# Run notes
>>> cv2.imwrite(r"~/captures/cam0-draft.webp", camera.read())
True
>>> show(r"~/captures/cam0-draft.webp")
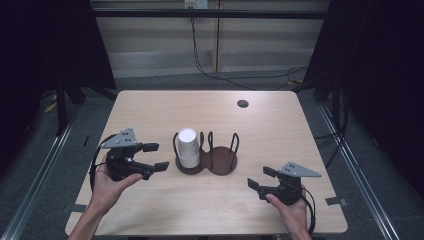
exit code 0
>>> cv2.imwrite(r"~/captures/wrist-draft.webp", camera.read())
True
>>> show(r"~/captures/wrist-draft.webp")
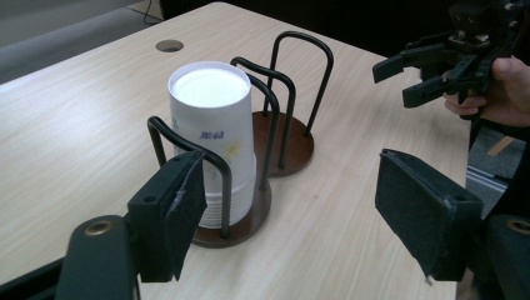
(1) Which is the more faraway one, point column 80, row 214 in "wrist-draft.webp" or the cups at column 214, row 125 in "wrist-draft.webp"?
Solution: Point column 80, row 214 in "wrist-draft.webp"
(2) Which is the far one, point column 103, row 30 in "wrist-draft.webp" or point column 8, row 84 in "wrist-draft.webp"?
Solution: Point column 103, row 30 in "wrist-draft.webp"
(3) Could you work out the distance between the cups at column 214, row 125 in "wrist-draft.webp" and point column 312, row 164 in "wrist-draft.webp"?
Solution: About 18.8 cm
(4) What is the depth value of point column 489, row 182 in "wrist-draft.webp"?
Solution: About 115.8 cm
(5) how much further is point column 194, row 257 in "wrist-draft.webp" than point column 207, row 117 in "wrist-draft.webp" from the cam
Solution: About 7.7 cm
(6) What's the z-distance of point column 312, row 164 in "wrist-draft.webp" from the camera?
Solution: About 33.3 cm
